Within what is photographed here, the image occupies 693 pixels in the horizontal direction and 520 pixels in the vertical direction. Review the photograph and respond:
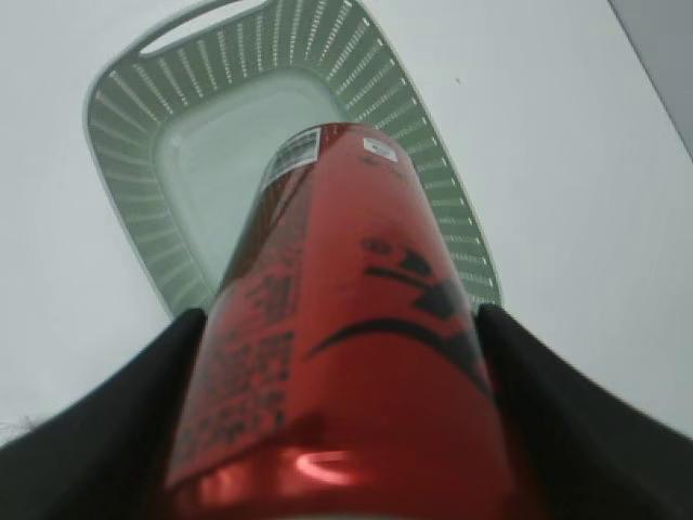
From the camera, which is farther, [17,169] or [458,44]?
[458,44]

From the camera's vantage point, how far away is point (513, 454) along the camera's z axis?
8.1 centimetres

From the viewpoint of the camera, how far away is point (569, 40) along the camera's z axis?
349 millimetres

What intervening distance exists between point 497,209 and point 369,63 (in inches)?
4.84

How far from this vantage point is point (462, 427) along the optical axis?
0.233ft

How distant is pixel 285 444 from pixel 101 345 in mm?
285

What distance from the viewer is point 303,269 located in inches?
3.56

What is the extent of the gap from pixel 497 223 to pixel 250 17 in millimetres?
192

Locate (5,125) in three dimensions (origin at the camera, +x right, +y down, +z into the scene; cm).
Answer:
(-19.2, -6.5, 30.1)

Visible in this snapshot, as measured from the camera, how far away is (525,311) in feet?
1.143

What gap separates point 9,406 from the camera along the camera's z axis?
12.08 inches

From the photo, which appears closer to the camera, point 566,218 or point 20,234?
point 20,234

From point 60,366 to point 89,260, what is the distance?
6.3cm

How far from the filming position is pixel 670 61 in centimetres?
36.0

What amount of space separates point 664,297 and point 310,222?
0.344 meters

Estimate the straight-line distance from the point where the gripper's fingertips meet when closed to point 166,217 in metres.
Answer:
0.215

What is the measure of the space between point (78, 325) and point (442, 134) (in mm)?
246

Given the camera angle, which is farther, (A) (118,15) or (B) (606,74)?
(B) (606,74)

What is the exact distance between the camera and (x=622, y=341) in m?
0.359

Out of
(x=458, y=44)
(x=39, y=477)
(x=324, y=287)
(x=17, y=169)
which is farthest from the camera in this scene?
(x=458, y=44)

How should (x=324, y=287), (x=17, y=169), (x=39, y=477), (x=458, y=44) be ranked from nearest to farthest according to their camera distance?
(x=39, y=477) → (x=324, y=287) → (x=17, y=169) → (x=458, y=44)

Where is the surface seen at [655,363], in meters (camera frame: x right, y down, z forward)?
(0.208, 0.084, 0.364)

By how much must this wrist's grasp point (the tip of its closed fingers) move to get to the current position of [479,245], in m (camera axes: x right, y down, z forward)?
(0.073, -0.023, 0.171)

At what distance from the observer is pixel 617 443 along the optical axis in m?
0.069

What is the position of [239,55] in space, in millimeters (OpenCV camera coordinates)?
(-61, -103, 297)

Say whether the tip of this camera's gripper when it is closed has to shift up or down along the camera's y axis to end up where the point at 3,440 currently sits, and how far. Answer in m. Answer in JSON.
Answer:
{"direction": "down", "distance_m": 0.089}

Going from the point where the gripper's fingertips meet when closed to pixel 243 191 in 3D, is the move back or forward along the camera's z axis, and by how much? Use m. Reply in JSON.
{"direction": "forward", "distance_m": 0.197}
